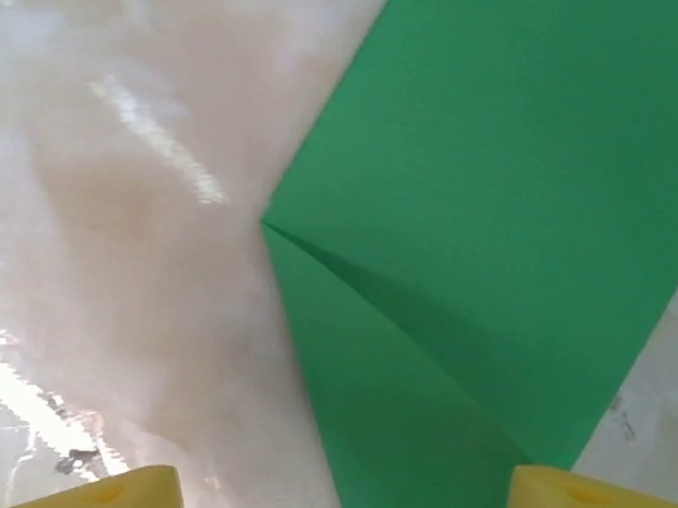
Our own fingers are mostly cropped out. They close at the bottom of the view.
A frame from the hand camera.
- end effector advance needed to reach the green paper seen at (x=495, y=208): 0.064 m
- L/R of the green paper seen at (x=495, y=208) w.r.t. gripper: right
